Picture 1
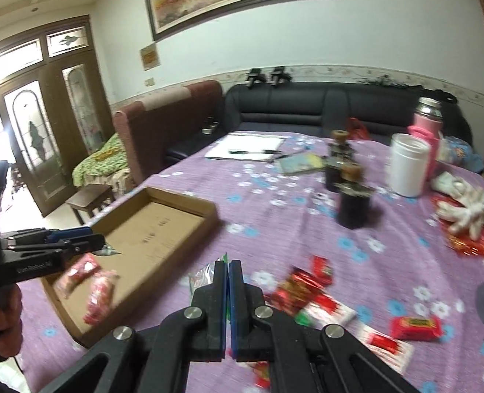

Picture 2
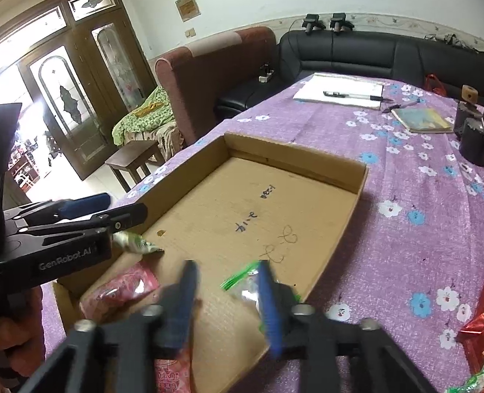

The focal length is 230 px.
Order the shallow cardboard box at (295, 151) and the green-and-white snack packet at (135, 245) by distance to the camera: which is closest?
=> The green-and-white snack packet.
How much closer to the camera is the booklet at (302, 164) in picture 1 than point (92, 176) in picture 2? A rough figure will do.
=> 1.92 meters.
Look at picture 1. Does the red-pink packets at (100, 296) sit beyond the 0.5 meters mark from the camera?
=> No.
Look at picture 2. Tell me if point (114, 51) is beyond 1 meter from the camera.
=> Yes.
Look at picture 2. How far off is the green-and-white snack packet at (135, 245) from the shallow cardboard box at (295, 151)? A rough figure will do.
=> 0.20 meters.
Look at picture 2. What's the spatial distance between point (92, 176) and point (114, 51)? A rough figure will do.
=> 1.75 meters.
